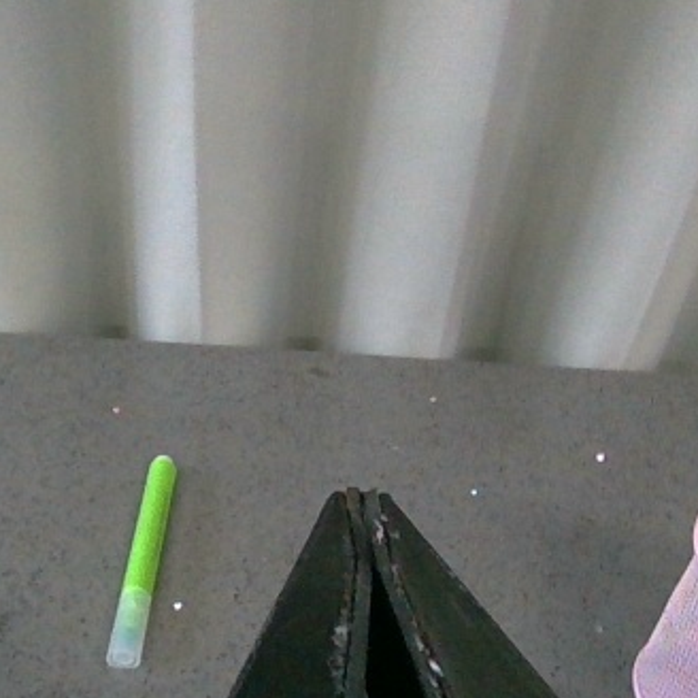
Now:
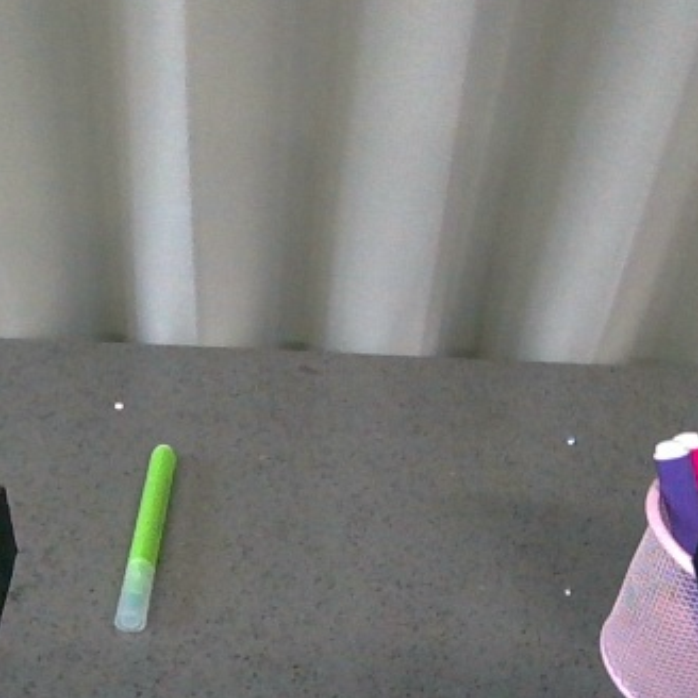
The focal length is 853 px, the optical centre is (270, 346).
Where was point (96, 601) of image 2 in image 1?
[87, 632]
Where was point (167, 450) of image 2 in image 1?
[166, 461]
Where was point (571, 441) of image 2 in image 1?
[601, 457]
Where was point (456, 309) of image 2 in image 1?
[478, 310]
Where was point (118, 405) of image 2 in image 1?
[115, 409]
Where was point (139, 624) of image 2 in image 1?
[133, 661]
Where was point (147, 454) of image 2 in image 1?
[146, 465]
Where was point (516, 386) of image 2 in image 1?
[540, 394]
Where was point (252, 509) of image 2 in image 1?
[258, 529]
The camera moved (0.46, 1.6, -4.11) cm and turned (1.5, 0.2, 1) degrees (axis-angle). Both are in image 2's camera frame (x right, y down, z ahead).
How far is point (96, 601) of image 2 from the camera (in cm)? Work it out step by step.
Match in image 1: (87, 632)
Lens distortion: small
Corrected for the turn = (87, 632) rotated by (-1.5, -0.2, -1) degrees = (87, 661)
Disparity in y = 661 − 601 = 60 px
Pixels from centre = 661 − 346 = 315 px
Depth = (focal length × move down − pixels from centre × move ahead) / disparity = (853 × 1.6 − 315 × (-4.11)) / 60 = (1364.8 − (-1294.65)) / 60 = 2659.45 / 60 = 44.3 cm
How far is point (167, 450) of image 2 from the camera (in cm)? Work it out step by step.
Match in image 1: (166, 461)
Lens distortion: small
Corrected for the turn = (166, 461) rotated by (-1.5, -0.2, -1) degrees = (165, 486)
Disparity in y = 486 − 450 = 36 px
Pixels from centre = 486 − 346 = 140 px
Depth = (focal length × move down − pixels from centre × move ahead) / disparity = (853 × 1.6 − 140 × (-4.11)) / 36 = (1364.8 − (-575.4)) / 36 = 1940.2 / 36 = 53.9 cm
